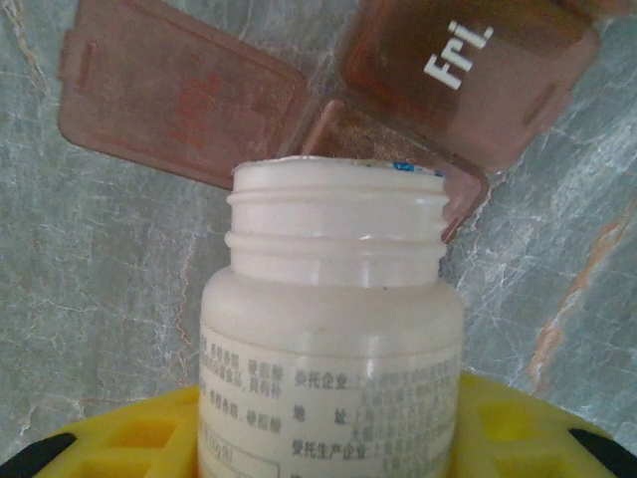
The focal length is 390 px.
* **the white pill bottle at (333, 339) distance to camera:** 2.1 in
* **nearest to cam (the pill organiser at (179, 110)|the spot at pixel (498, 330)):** The pill organiser at (179, 110)
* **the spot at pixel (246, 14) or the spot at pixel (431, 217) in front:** The spot at pixel (431, 217)
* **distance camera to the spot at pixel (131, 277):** 5.0 in
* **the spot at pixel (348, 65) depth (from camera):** 2.9 in
